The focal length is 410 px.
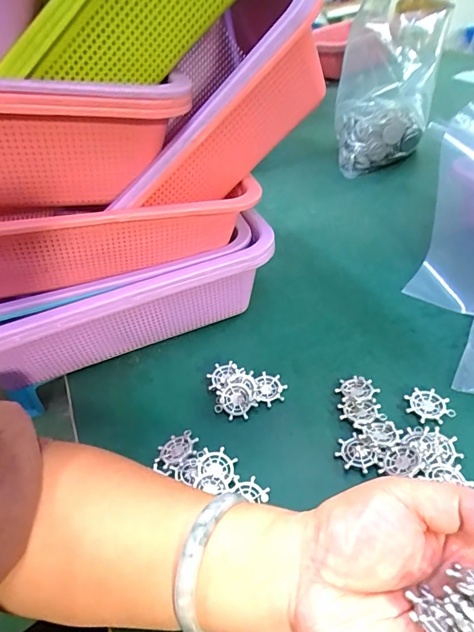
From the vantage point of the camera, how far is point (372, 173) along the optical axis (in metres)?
0.68

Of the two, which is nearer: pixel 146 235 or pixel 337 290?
pixel 146 235

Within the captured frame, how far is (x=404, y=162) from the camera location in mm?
704

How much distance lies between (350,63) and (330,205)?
0.965ft

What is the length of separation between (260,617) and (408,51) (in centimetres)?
82.4

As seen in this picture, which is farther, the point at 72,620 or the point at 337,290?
the point at 337,290

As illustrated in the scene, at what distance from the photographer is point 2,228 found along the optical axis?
0.870ft

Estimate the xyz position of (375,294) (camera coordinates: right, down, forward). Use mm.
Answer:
(148, -23, 443)

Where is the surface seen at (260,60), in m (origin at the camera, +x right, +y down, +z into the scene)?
(0.016, -0.177, 0.284)

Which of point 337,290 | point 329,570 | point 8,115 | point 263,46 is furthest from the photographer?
point 337,290

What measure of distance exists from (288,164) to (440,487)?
65.2 centimetres

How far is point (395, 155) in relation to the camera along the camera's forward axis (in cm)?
68.3

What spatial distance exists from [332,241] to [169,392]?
0.968 feet

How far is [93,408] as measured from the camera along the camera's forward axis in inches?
13.98

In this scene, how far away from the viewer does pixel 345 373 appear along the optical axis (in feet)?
1.18

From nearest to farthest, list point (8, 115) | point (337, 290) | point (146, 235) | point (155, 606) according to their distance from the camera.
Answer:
point (155, 606) < point (8, 115) < point (146, 235) < point (337, 290)

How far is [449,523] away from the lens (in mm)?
188

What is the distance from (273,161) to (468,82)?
696 mm

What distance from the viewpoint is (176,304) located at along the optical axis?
14.22 inches

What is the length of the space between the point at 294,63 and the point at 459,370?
0.911ft

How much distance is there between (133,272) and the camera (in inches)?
13.67

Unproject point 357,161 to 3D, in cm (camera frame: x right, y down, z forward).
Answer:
(19.7, -25.5, 67.8)

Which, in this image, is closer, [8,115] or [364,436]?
[8,115]
